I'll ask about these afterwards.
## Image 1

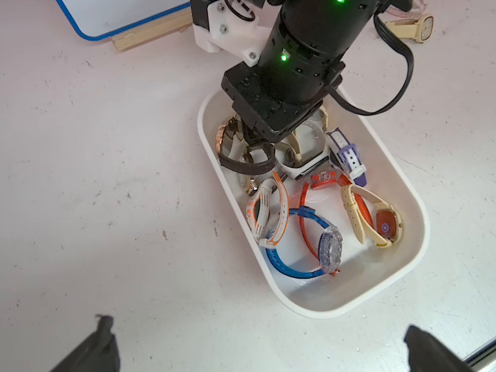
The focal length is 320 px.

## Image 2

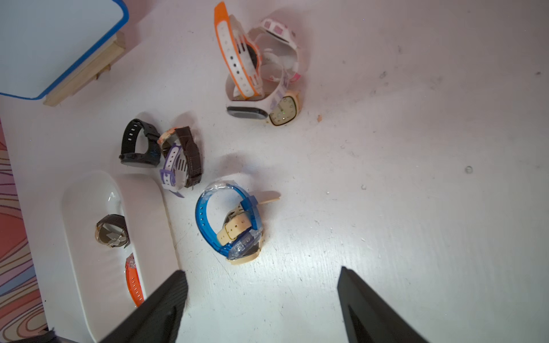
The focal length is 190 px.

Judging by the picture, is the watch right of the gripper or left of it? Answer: Left.
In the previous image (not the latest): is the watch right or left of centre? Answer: Right.
